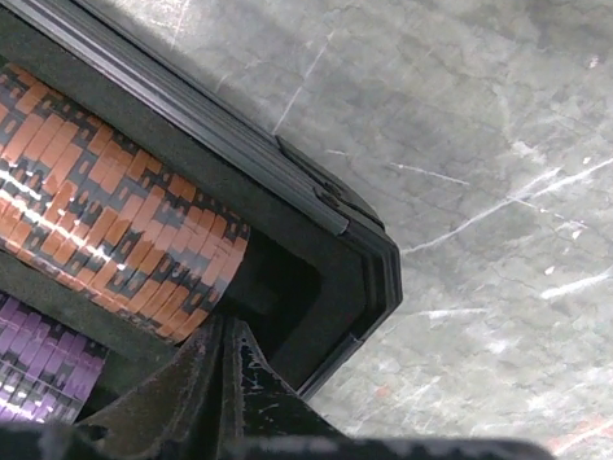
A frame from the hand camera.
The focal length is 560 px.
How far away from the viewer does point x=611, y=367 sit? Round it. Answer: roughly 24cm
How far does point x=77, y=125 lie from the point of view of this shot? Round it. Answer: roughly 12cm
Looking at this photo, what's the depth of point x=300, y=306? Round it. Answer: roughly 15cm
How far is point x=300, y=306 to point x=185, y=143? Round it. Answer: roughly 5cm
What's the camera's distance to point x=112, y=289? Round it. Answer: roughly 12cm
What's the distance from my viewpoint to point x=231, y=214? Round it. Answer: roughly 14cm
